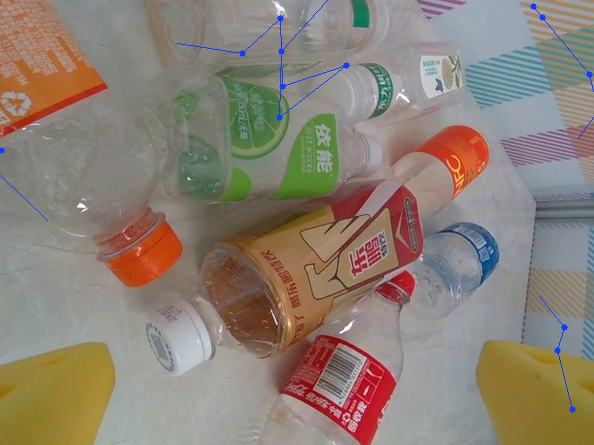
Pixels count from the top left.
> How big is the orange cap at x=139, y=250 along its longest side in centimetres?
2.8
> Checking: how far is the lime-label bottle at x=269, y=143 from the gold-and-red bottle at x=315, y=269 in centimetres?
6.5
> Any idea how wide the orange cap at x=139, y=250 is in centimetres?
1.6
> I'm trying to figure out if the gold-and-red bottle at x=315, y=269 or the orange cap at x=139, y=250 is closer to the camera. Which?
orange cap
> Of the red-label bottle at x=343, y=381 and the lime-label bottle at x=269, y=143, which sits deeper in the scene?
red-label bottle
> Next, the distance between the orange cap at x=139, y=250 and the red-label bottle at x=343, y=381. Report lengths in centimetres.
14.3
